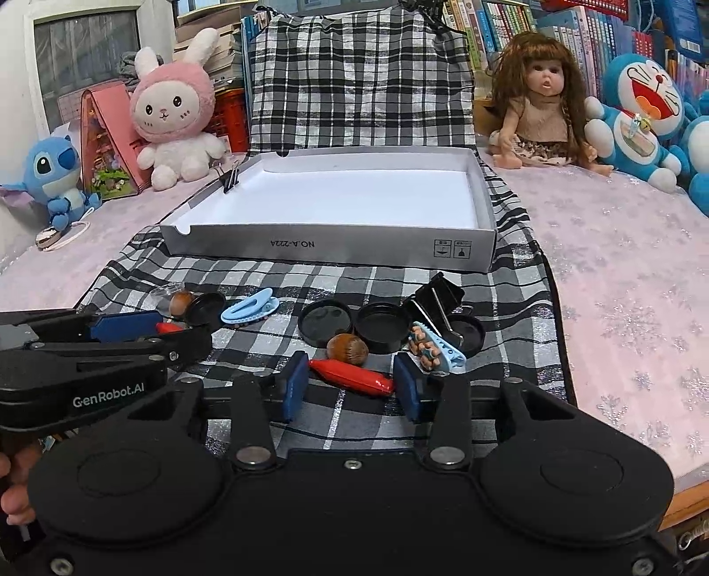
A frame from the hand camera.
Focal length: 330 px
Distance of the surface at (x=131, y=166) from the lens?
About 0.515 m.
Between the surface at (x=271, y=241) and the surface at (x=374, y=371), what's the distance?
About 0.138 m.
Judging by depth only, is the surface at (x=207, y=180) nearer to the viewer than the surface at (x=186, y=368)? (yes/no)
No.
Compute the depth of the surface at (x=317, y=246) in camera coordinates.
About 0.251 m.
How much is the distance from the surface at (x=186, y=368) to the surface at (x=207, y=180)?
About 0.422 m.
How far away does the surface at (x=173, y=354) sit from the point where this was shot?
About 0.155 m.
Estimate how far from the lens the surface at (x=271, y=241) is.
About 0.258 m.
